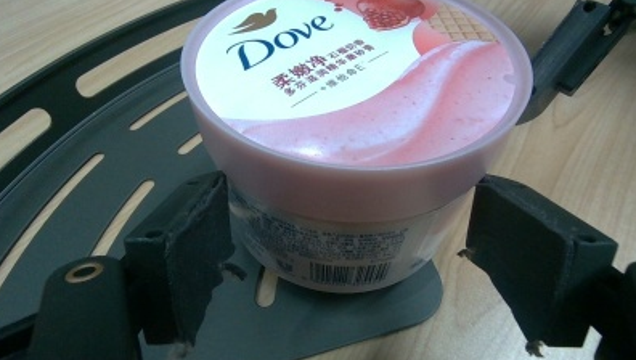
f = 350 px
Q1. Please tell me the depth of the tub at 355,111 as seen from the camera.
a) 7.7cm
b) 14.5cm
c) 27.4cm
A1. a)

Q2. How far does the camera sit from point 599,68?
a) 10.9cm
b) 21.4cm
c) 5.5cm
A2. b)

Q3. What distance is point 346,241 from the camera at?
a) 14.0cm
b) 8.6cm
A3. b)

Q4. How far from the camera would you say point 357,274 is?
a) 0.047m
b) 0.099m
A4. b)

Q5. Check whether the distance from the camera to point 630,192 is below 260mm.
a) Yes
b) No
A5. a)

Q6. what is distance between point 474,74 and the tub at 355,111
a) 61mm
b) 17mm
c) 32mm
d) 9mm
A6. c)

